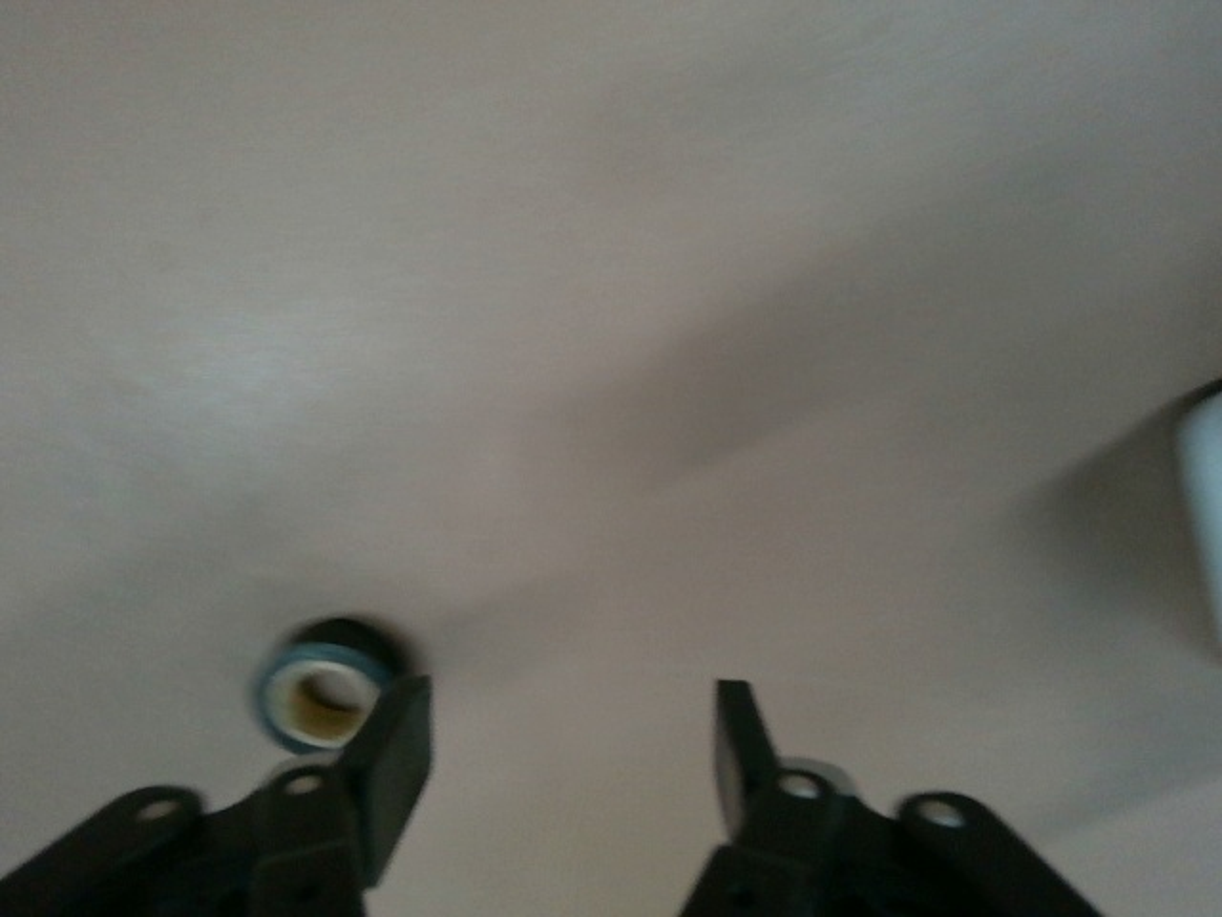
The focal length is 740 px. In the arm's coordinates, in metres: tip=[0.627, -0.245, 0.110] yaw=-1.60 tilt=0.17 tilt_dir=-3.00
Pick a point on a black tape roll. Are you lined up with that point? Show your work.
Black tape roll: pixel (325, 686)
Spot straight below the gripper: (579, 554)
Offset right in the picture ~ -0.101 m
Offset up in the picture ~ -0.052 m
Picture right, in the arm's axes = (cos(yaw), sin(yaw)) = (cos(-1.60), sin(-1.60)) = (-0.029, -1.000)
Picture up, in the arm's axes = (-sin(yaw), cos(yaw)) = (1.000, -0.029)
Move = offset right * picture right + offset up * picture up = -0.101 * (-0.029, -1.000) + (-0.052) * (1.000, -0.029) = (-0.049, 0.103) m
New position = tip + move = (0.627, -0.245) + (-0.049, 0.103) = (0.578, -0.142) m
Distance to move = sqrt((-0.049)**2 + 0.103**2) = 0.114 m
Lined up (within 0.02 m)? 0.114 >= 0.02, so no
